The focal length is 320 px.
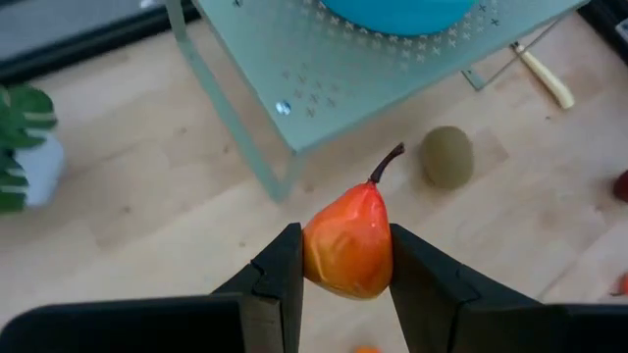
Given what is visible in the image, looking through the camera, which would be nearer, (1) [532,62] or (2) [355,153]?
(2) [355,153]

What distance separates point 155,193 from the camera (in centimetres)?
31.8

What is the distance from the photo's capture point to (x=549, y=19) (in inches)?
10.57

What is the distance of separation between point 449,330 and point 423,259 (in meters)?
0.018

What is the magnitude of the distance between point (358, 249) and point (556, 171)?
0.438 m

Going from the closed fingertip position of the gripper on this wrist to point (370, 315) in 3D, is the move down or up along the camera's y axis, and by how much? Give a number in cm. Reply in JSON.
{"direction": "down", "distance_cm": 11.7}

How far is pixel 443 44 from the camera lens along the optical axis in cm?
23.7

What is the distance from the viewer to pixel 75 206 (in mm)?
302

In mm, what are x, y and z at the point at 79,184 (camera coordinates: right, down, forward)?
(-232, 5, 308)

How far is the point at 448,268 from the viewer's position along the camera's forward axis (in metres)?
0.072

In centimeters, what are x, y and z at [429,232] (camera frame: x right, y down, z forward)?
(12.6, 6.0, 35.4)

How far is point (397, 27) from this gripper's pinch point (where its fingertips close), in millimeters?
162

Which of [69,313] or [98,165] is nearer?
[69,313]

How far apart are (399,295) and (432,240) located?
0.285m

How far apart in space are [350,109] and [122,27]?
30.9 cm

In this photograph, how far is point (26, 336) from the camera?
3.7cm

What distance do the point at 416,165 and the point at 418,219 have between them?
0.065m

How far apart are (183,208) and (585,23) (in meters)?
0.653

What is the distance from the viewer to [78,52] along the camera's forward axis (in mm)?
339

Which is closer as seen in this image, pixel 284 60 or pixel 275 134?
pixel 284 60

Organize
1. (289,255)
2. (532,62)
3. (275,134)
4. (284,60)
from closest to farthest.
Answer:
(289,255) → (284,60) → (275,134) → (532,62)

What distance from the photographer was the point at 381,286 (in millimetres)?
92

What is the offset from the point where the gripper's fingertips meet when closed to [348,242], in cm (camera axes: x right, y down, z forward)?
(-0.1, -0.1, -1.9)

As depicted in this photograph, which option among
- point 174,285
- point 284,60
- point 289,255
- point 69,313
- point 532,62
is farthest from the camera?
point 532,62

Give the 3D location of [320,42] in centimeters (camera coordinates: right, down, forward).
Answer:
(0.3, -9.5, 21.9)

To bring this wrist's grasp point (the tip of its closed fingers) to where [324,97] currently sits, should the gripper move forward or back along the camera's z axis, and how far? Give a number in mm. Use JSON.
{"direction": "forward", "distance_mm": 97}

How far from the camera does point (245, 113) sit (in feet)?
1.183
